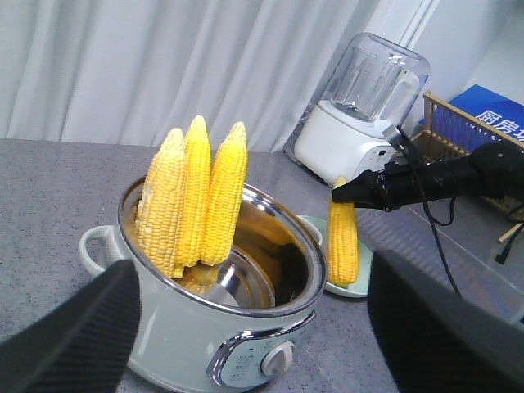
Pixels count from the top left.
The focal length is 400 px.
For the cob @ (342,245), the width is 4.6 cm.
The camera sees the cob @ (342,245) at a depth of 65.8 cm.
